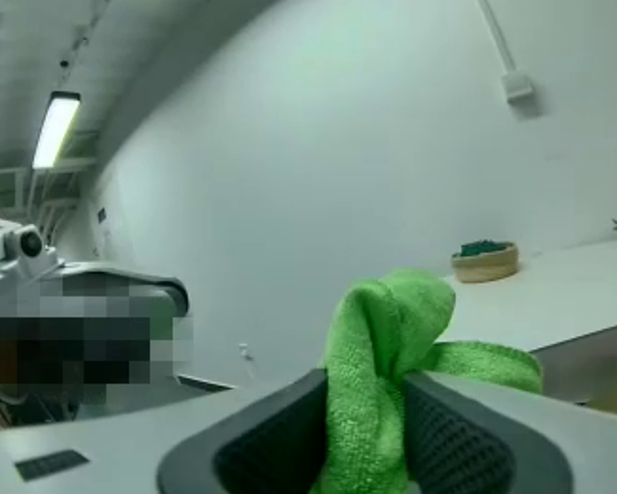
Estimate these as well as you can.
Please report the distance between the lens and the point at 162,14.
=> Looks like 153.3 cm.
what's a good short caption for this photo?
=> gripper lifting a green cloth
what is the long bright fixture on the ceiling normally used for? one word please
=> lighting
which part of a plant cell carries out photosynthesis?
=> the chloroplast
Of the cloth at pixel 392,322 and the bowl at pixel 486,259, which sits deeper in the scene?
=> The more distant is the bowl.
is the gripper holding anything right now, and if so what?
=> yes, it's holding a fuzzy green cloth between its fingers.
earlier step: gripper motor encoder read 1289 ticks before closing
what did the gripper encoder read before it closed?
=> it read 1289 ticks.
